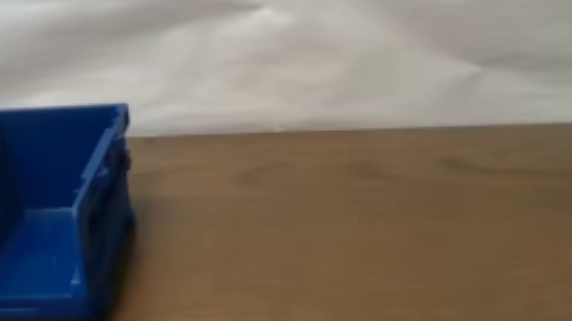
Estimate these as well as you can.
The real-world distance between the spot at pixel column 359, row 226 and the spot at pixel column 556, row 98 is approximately 0.245 m.
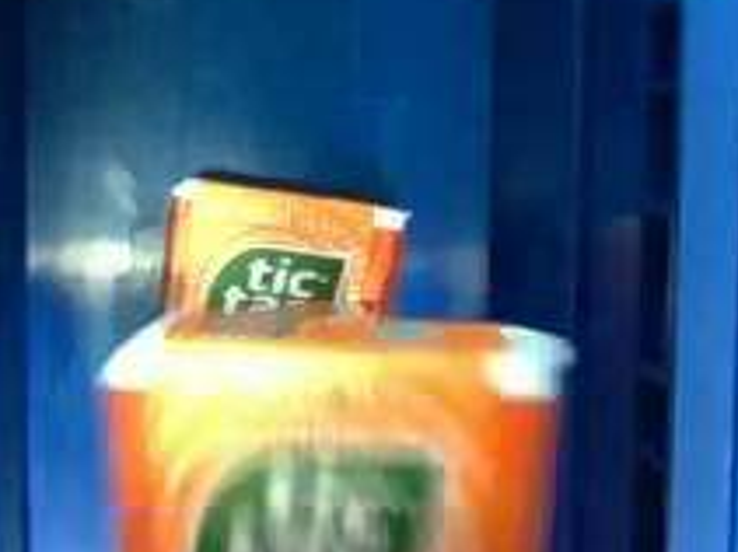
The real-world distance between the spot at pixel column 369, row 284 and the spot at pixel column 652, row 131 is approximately 0.059 m.
